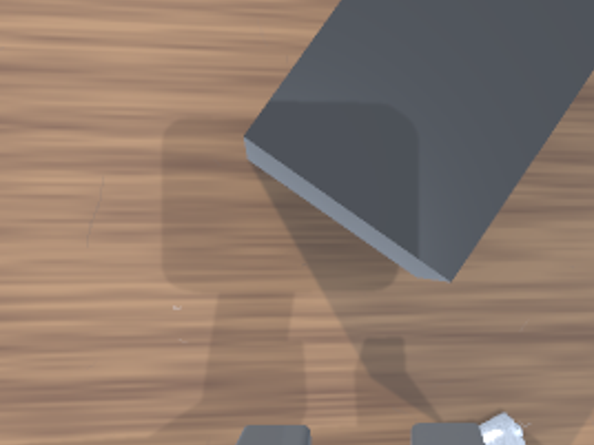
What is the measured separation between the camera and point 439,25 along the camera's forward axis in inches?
6.08

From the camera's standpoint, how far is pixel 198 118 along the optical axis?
18.8cm

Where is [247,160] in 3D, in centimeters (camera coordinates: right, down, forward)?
(-1.2, -1.5, 18.8)

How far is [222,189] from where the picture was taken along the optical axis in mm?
188

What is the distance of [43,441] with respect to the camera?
0.184 m

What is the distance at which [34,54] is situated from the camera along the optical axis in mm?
187

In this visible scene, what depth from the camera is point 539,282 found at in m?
0.190

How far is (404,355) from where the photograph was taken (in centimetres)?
18.8

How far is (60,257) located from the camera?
0.186 meters

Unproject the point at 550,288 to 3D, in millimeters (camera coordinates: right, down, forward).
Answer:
(65, 17, 190)
